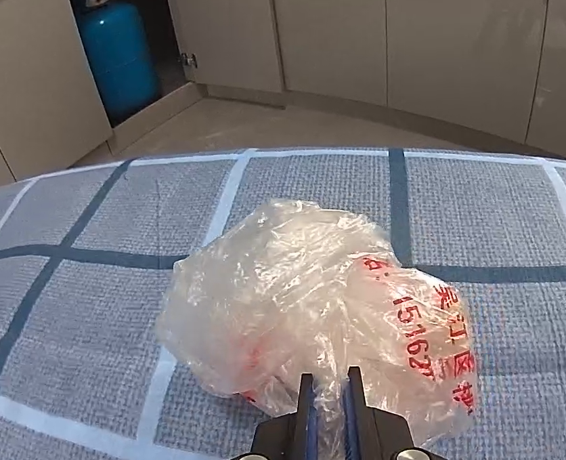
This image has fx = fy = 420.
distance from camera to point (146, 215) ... 26.5 centimetres
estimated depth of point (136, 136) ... 155.4 centimetres
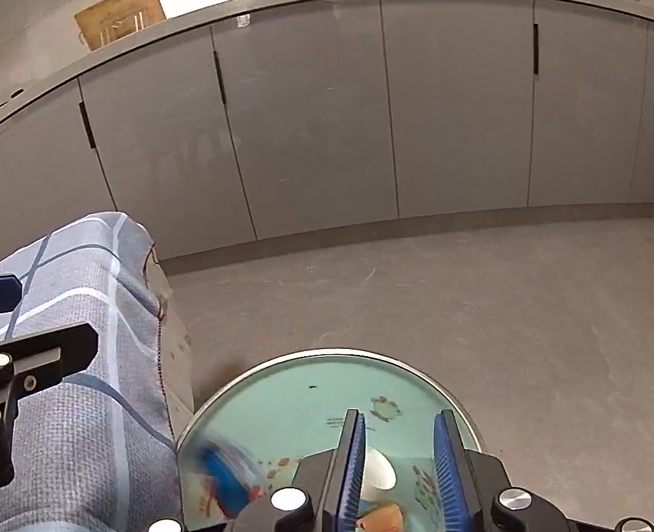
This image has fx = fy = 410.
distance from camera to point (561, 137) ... 102.6 centimetres
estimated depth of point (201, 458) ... 27.3 centimetres
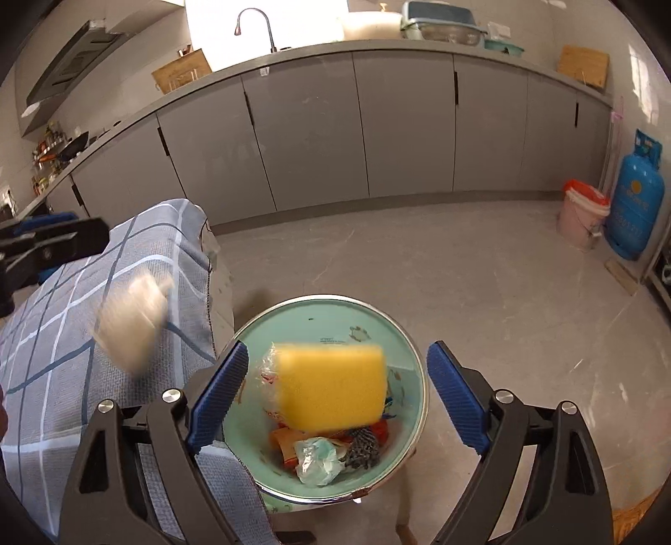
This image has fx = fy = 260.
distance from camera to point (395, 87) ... 78.7 centimetres
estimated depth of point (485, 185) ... 107.4 centimetres
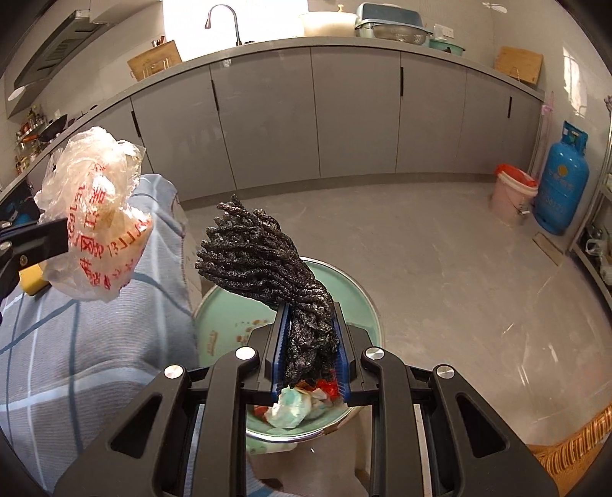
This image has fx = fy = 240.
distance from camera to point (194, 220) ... 112.4 centimetres
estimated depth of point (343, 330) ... 9.1 centimetres
